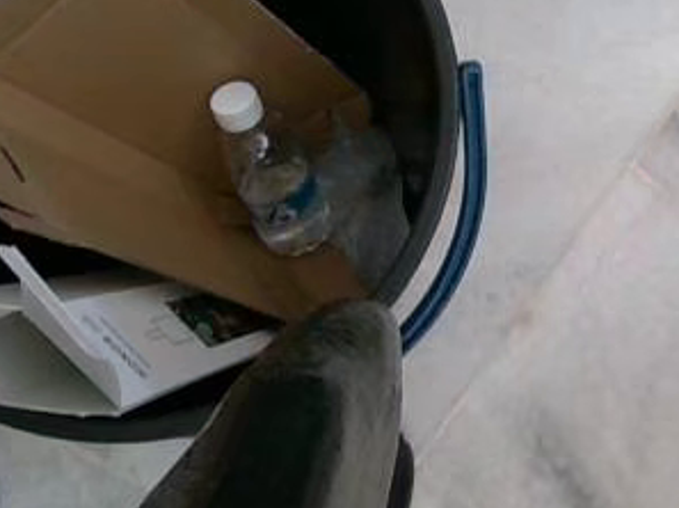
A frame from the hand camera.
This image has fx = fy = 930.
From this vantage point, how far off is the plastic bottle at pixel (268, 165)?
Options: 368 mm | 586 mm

586 mm

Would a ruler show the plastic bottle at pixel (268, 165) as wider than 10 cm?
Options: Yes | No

No

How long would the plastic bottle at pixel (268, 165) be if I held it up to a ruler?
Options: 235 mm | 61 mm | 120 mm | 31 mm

120 mm

